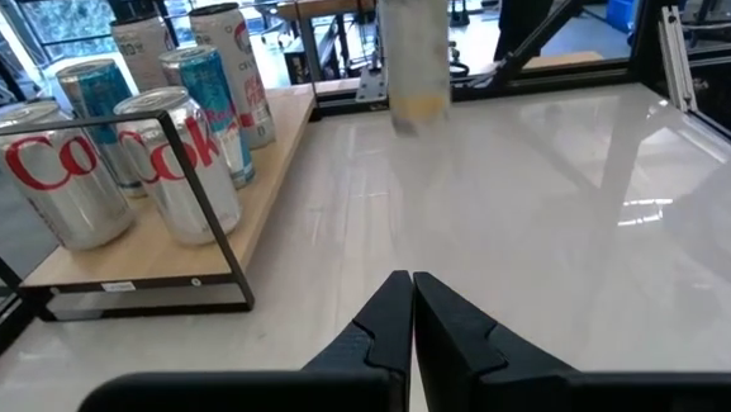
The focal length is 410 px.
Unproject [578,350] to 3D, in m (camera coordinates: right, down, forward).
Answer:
(0.153, 0.104, 0.288)

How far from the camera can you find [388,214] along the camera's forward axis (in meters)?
0.444

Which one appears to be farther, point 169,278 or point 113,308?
point 113,308

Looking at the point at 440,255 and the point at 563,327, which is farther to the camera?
the point at 440,255

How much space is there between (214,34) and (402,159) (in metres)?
0.258

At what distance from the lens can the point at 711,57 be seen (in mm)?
627

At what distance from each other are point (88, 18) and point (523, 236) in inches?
173.26

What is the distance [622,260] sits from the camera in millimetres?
349

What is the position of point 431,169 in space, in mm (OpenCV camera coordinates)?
(81, -45, 508)

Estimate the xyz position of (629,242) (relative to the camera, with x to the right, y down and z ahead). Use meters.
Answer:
(0.238, 0.033, 0.363)

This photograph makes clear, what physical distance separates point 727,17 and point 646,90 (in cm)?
340.9

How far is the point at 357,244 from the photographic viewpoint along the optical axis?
41.0cm

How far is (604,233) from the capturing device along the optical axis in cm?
37.6

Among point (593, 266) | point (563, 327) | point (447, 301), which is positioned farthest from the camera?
point (593, 266)

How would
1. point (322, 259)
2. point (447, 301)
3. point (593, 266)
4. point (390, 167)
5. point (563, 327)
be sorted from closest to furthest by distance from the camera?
point (447, 301)
point (563, 327)
point (593, 266)
point (322, 259)
point (390, 167)

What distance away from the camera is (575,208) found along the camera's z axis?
0.410 meters

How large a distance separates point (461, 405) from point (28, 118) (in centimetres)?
38.5

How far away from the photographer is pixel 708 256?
1.105 feet

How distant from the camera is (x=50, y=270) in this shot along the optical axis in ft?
1.178

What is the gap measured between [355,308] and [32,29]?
461.1cm

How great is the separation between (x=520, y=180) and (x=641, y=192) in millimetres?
120

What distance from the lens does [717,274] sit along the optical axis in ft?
1.056

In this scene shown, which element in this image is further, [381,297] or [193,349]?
[193,349]
